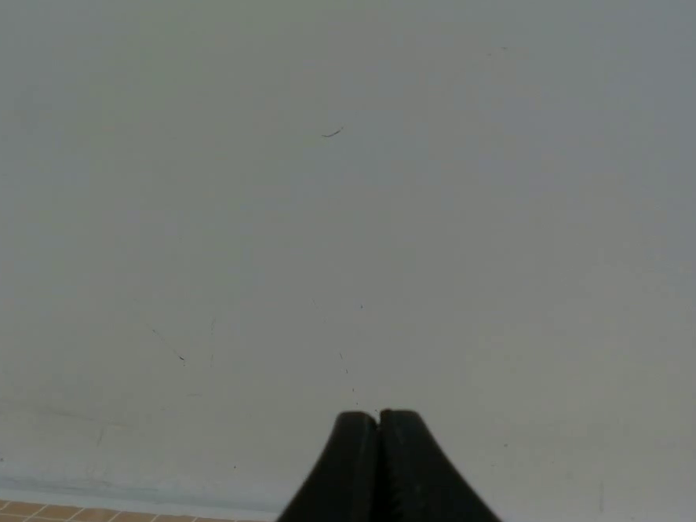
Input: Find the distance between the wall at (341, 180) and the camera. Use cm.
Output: 53.2 centimeters.
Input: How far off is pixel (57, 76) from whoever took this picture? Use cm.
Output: 53.6 centimeters.
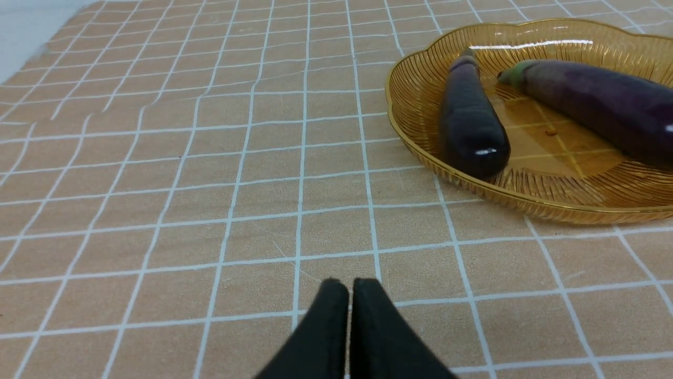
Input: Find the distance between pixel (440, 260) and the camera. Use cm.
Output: 27.5 centimeters.
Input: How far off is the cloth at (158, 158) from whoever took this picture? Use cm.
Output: 37.3 centimeters.
